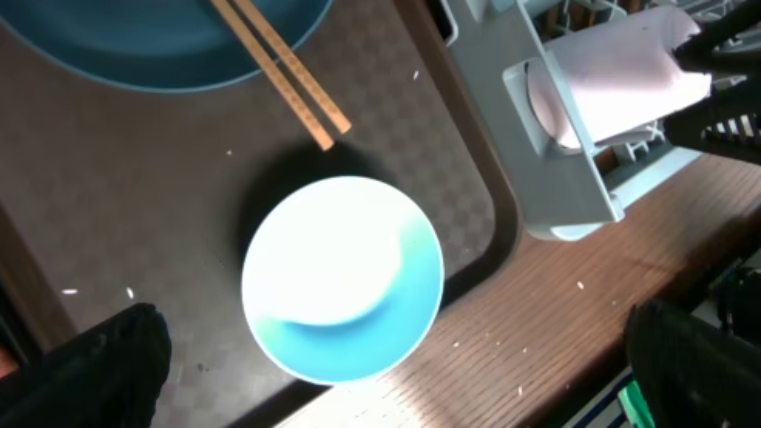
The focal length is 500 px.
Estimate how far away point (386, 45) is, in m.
0.359
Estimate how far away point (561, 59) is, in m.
0.312
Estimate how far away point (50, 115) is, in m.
0.291
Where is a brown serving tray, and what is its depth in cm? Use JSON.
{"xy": [118, 183], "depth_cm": 30.0}
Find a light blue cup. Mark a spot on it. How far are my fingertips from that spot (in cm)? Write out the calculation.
Where the fingertips would meet: at (388, 329), depth ~ 9.5 cm
Light blue cup: at (337, 353), depth ~ 31.5 cm
Forward = object depth - fingertip depth = 31.5 - 9.5 = 22.0 cm
Right of the fingertips ~ -3.4 cm
Down from the fingertips ~ 9.3 cm
Distance = sqrt(forward**2 + right**2 + down**2) = sqrt(22.0**2 + (-3.4)**2 + 9.3**2) = 24.1 cm
